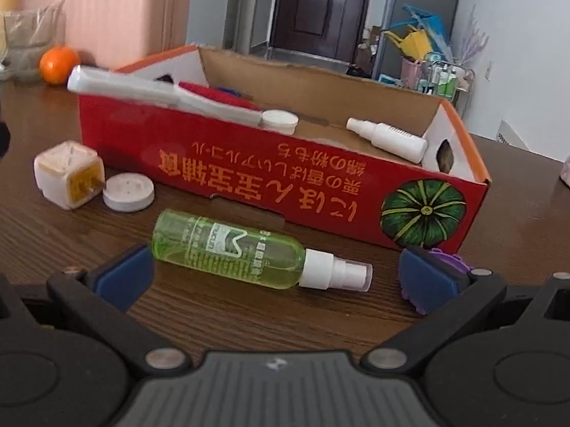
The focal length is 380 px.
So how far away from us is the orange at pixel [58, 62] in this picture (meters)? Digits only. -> 0.462
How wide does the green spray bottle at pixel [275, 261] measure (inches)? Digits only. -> 1.2
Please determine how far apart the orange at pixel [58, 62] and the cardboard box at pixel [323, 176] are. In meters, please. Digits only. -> 0.430
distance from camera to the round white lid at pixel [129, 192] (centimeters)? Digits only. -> 26.6
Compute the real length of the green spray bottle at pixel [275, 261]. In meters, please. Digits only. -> 0.128
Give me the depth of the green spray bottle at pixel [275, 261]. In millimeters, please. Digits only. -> 203
